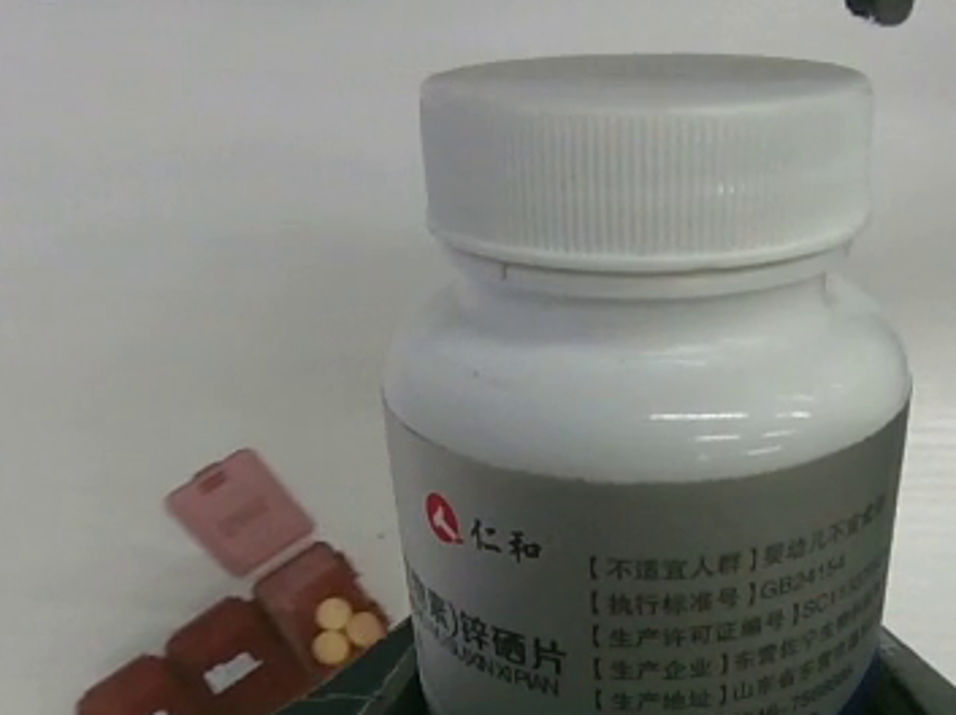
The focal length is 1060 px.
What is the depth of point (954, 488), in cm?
34.6
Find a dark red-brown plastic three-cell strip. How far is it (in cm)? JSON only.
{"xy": [250, 656], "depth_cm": 30.3}
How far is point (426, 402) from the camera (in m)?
0.09
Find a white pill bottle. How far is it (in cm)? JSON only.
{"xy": [645, 404], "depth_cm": 8.1}
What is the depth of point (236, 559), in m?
0.30
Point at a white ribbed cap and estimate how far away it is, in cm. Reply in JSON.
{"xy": [580, 161], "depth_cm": 7.6}
